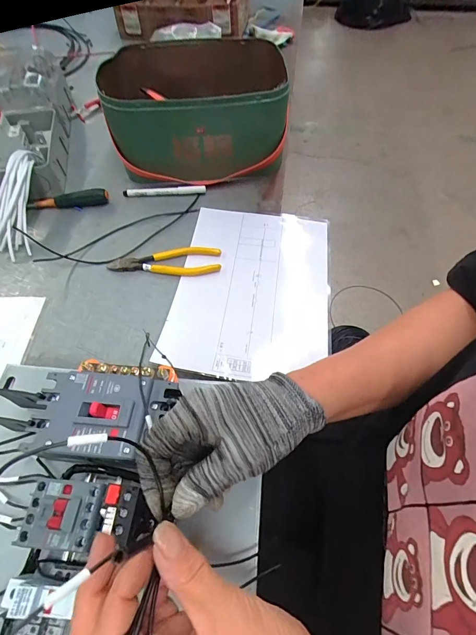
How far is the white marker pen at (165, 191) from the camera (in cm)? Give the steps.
Edges: (123, 193), (206, 190)
True span across the line of sight ≈ 14.5 cm
Span in the image = √((206 − 123)² + (193 − 190)²) = 83 px
Focal length ≈ 330 px
Depth = focal length × true span / span in the image = 330 × 14.5 / 83 = 57.7 cm
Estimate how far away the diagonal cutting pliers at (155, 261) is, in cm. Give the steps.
Edges: (107, 265), (221, 265)
True span across the line of sight ≈ 17.1 cm
Span in the image = 221 − 107 = 114 px
Depth = focal length × true span / span in the image = 330 × 17.1 / 114 = 49.5 cm
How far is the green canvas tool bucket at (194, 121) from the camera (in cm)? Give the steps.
Edges: (99, 105), (288, 105)
True span across the line of sight ≈ 34.7 cm
Span in the image = 288 − 99 = 189 px
Depth = focal length × true span / span in the image = 330 × 34.7 / 189 = 60.6 cm
